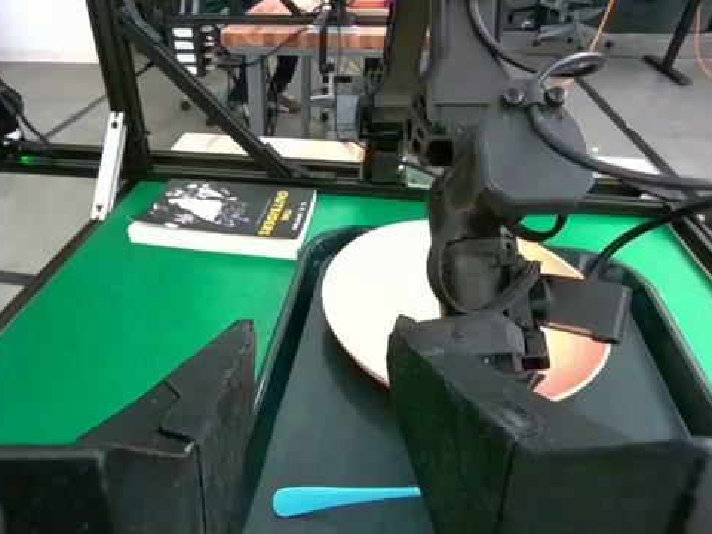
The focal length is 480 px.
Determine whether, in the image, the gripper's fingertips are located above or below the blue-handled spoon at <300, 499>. In the image, the gripper's fingertips are above the blue-handled spoon at <300, 499>.
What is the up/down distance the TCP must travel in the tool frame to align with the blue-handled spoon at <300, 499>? 20.6 centimeters down in the wrist view.
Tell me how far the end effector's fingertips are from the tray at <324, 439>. It's 27.5 centimeters.
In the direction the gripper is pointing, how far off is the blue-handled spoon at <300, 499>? The blue-handled spoon at <300, 499> is 15.1 centimeters ahead.
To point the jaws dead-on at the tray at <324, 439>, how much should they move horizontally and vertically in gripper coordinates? Shift 1.7 centimeters right and 19.4 centimeters down.
